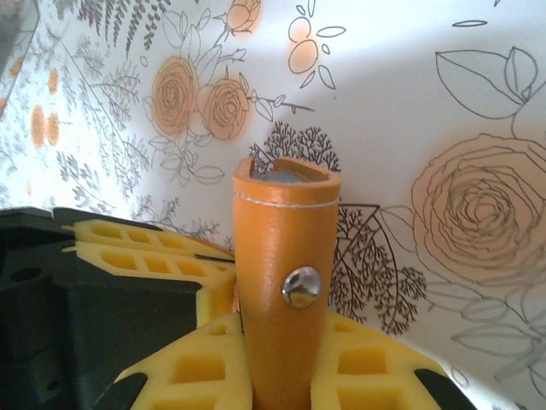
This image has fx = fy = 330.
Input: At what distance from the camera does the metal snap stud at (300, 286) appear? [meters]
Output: 0.056 meters
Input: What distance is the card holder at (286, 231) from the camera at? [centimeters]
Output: 5.4 centimeters
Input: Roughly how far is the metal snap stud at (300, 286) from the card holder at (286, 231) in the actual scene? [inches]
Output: 0.4 inches
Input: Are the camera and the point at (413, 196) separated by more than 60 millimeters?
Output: yes
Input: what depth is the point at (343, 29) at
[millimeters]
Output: 108 millimeters
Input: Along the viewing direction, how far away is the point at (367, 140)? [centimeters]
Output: 10.5 centimeters
